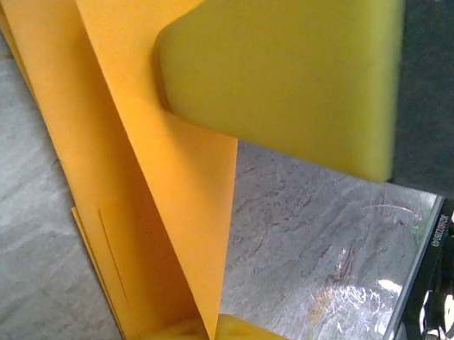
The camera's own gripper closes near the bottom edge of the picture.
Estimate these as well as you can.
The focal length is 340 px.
With respect to the fingers, the paper at x=151, y=181 is located on the left.
The paper at x=151, y=181 is at a depth of 7 cm.
